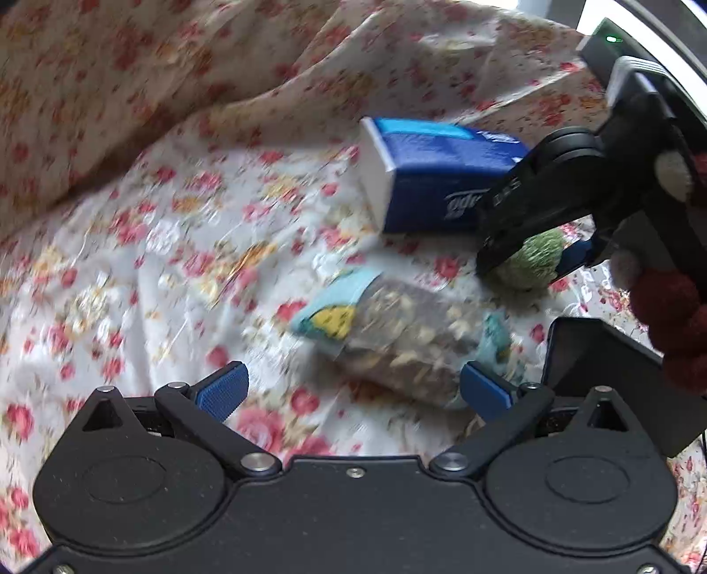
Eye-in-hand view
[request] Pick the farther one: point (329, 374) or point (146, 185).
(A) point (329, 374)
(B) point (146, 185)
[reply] B
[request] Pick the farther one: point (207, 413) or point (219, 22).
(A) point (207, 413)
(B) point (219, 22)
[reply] B
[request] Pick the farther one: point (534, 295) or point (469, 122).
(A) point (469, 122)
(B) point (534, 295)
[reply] A
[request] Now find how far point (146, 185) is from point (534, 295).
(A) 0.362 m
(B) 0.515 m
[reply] A
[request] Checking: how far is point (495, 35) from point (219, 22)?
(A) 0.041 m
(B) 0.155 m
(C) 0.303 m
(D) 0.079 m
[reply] C
